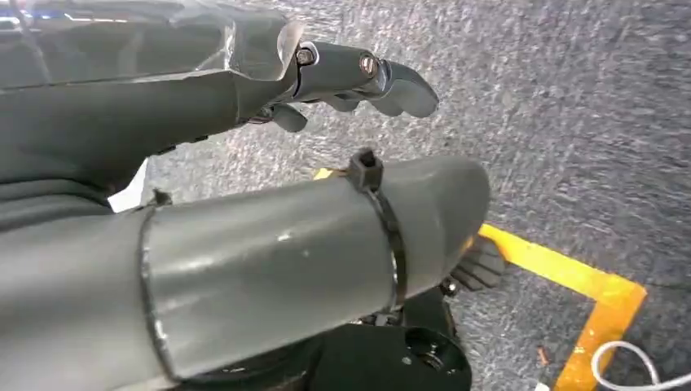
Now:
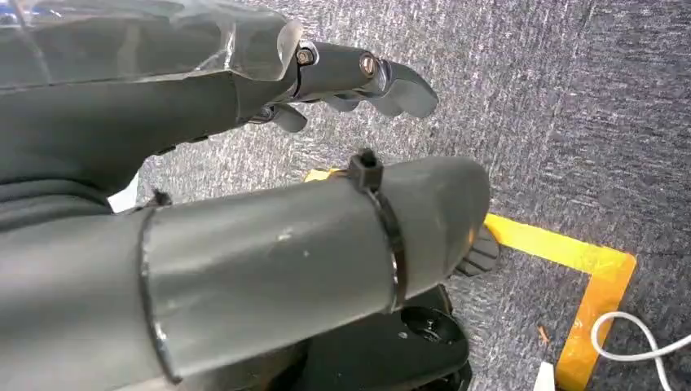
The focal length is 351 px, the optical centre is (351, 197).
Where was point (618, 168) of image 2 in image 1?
[635, 195]
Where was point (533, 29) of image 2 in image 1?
[561, 45]
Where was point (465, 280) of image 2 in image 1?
[468, 294]
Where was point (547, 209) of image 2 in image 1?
[558, 231]
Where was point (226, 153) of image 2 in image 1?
[236, 143]
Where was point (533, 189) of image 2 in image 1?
[545, 209]
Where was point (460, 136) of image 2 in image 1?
[475, 148]
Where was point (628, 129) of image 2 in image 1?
[650, 157]
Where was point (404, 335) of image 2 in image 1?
[408, 360]
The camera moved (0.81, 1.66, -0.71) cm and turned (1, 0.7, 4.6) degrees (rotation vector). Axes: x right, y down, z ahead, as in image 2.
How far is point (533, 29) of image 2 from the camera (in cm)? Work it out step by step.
Match in image 1: (561, 45)
Lens distortion: small
Corrected for the turn = (561, 45) rotated by (-1, -0.7, -4.6) degrees = (541, 37)
Disparity in x = 541 − 533 = 8 px, too small to triangulate
Depth by eye ≈ 51.9 cm
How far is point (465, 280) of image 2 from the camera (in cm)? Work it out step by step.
Match in image 1: (468, 294)
Lens distortion: small
Corrected for the turn = (468, 294) rotated by (-1, -0.7, -4.6) degrees = (471, 291)
Disparity in y = 291 − 280 = 11 px
Pixels from centre = 291 − 197 = 94 px
Depth = (focal length × move down − pixels from centre × move ahead) / disparity = (351 × 1.66 − 94 × (-0.71)) / 11 = (582.66 − (-66.74)) / 11 = 649.4 / 11 = 59.0 cm
